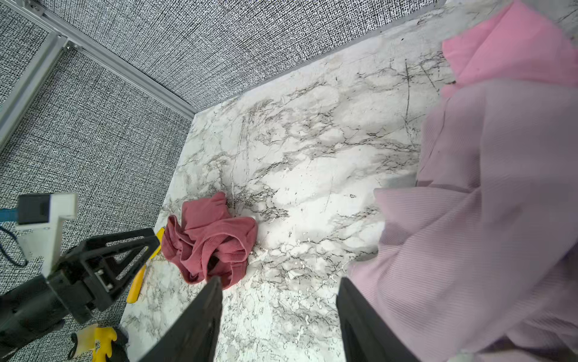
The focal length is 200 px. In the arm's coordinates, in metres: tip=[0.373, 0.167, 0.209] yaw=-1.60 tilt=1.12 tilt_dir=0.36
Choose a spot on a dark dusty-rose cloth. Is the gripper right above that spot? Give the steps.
Dark dusty-rose cloth: pixel (207, 245)
Spot straight below the gripper: (373, 293)
Offset right in the picture ~ -0.246 m
Offset up in the picture ~ 0.070 m
Picture right, in the arm's axes = (cos(yaw), sin(yaw)) = (cos(-1.60), sin(-1.60)) = (-0.029, -1.000)
Picture up, in the arm's axes = (-sin(yaw), cos(yaw)) = (1.000, -0.029)
Move = offset right * picture right + offset up * picture up = -0.246 * (-0.029, -1.000) + 0.070 * (1.000, -0.029) = (0.077, 0.244) m
Target = tip + move = (0.373, 0.167) + (0.077, 0.244) = (0.450, 0.411) m
Length of the move = sqrt(0.077**2 + 0.244**2) = 0.256 m
Lined up (within 0.02 m)? 0.256 >= 0.02, so no
